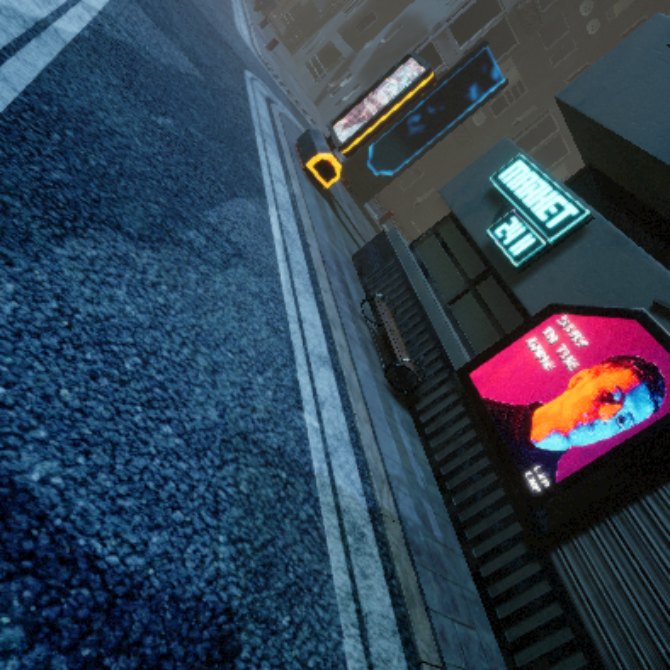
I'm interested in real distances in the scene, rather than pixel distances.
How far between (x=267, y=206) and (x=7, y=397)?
5952 millimetres

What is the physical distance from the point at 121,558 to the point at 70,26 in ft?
19.4

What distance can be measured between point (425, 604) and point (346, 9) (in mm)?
36007

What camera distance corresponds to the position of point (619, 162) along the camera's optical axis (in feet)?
26.9

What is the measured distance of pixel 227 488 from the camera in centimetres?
327

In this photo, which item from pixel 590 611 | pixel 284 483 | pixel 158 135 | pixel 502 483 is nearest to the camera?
pixel 284 483

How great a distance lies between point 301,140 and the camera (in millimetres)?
13238

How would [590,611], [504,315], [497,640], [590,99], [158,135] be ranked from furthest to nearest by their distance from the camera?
[590,99] > [504,315] > [158,135] > [497,640] > [590,611]

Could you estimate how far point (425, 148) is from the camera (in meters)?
16.4

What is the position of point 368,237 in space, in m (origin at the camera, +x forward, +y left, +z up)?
(13.95, -0.93, 2.42)

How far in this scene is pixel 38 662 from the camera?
1.91 m

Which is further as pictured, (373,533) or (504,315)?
(504,315)

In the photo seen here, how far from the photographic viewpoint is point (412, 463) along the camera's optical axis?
592cm

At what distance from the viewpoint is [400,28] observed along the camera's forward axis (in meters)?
25.3

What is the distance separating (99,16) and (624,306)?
23.7 feet

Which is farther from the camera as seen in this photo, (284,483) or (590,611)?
(590,611)

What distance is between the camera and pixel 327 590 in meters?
3.35

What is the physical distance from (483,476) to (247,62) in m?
14.4

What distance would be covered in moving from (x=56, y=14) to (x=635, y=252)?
6.74 m

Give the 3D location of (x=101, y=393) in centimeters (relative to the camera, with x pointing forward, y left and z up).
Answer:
(301, 119, -32)

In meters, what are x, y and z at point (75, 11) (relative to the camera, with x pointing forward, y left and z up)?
(6.76, 2.79, 3.55)

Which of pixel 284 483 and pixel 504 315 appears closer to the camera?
pixel 284 483

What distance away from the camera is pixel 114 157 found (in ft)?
16.6
